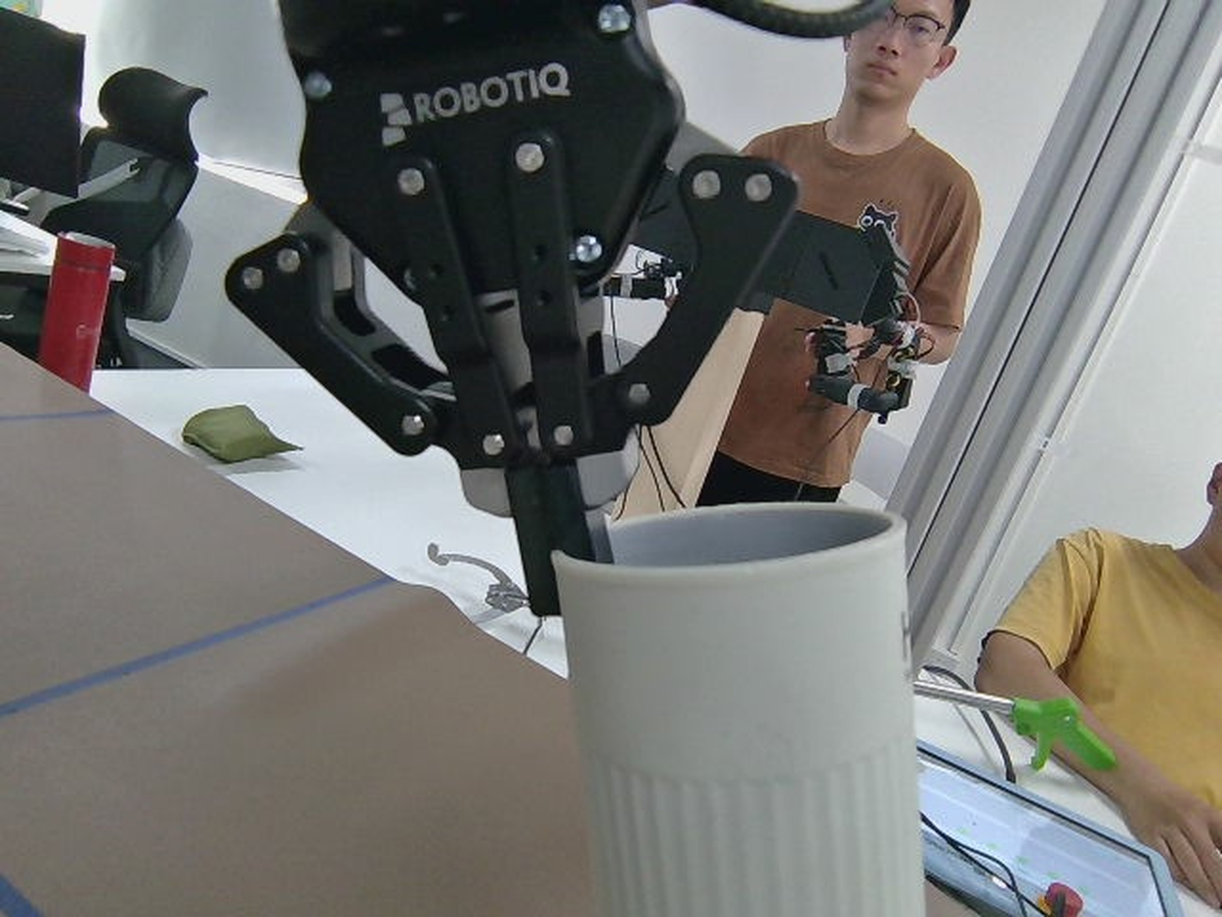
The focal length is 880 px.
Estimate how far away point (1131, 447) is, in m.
2.216
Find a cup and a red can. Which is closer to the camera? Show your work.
Cup: pixel (739, 669), depth ~ 16.7 cm
Red can: pixel (79, 291), depth ~ 111.5 cm
Compare the depths: 16.7 < 111.5
Closer: cup
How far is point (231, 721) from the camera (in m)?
0.551
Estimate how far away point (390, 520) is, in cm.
116.7
